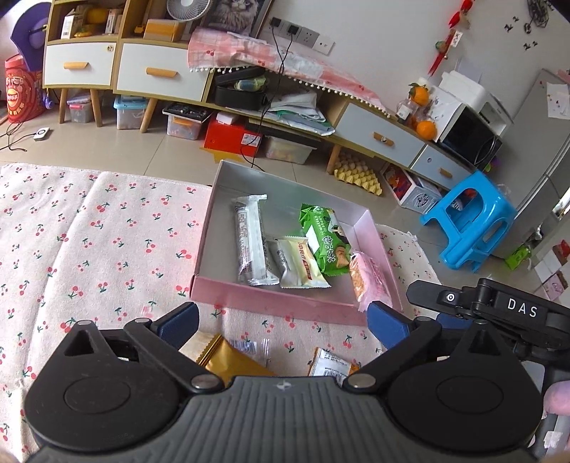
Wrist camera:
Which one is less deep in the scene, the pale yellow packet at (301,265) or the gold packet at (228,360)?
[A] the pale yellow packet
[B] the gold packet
B
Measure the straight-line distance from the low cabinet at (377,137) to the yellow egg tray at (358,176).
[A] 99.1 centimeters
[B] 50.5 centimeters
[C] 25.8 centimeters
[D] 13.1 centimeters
C
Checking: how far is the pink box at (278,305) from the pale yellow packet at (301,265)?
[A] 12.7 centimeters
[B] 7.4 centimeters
B
